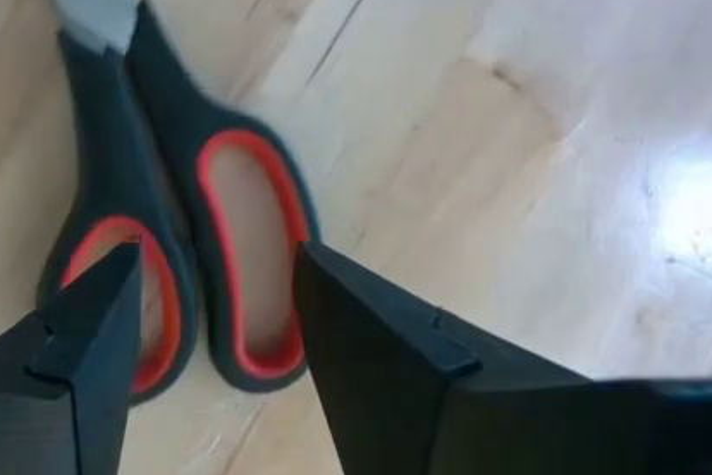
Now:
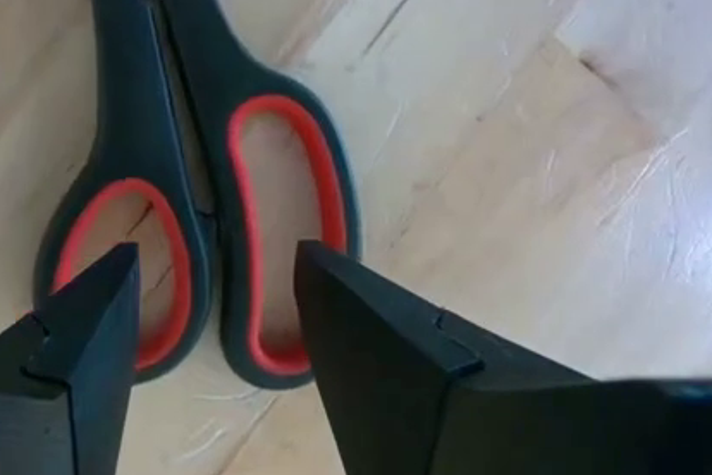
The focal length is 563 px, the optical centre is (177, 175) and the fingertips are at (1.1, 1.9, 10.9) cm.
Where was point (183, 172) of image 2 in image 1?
[160, 206]
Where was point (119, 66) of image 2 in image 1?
[94, 117]
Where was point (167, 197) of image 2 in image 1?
[149, 229]
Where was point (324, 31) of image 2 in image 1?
[272, 67]
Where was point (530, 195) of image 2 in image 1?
[465, 191]
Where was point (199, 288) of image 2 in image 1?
[186, 311]
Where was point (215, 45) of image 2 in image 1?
[178, 91]
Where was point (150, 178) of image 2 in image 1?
[132, 214]
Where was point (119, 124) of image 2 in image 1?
[99, 167]
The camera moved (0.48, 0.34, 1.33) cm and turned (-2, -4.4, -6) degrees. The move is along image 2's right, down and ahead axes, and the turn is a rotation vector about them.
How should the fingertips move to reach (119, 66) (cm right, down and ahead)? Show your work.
Match in image 1: (94, 117)
Lens distortion: small
Corrected for the turn = (94, 117) rotated by (2, 4.4, 6) degrees = (145, 92)
Disparity in x = 145 − 119 = 26 px
Pixels from centre = 145 − 177 = -32 px
Depth = (focal length × move right − pixels from centre × move ahead) / disparity = (563 × 0.48 − (-32) × 1.33) / 26 = (270.24 − (-42.56)) / 26 = 312.8 / 26 = 12.0 cm
Right of the camera = (x − centre x) × depth / focal length = (119 − 177) × 12.0 / 563 = -1.2 cm
Down from the camera = (y − centre y) × depth / focal length = (66 − 175) × 12.0 / 563 = -2.3 cm
From the fingertips = (right, down, depth) − fingertips = (-1.2, -2.3, 12.0) − (1.1, 1.9, 10.9) = (-2.3, -4.2, 1.1) cm
Would closing now pinch that exact spot? no
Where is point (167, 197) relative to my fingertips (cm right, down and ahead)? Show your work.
Match in image 1: (149, 229)
Lens distortion: small
Corrected for the turn = (149, 229) rotated by (2, 4.4, 6) degrees = (188, 208)
Disparity in x = 188 − 167 = 21 px
Pixels from centre = 188 − 177 = 11 px
Depth = (focal length × move right − pixels from centre × move ahead) / disparity = (563 × 0.48 − 11 × 1.33) / 21 = (270.24 − 14.63) / 21 = 255.61 / 21 = 12.2 cm
Right of the camera = (x − centre x) × depth / focal length = (167 − 177) × 12.2 / 563 = -0.2 cm
Down from the camera = (y − centre y) × depth / focal length = (197 − 175) × 12.2 / 563 = 0.5 cm
From the fingertips = (right, down, depth) − fingertips = (-0.2, 0.5, 12.2) − (1.1, 1.9, 10.9) = (-1.3, -1.4, 1.3) cm
Would closing now pinch that exact spot? no
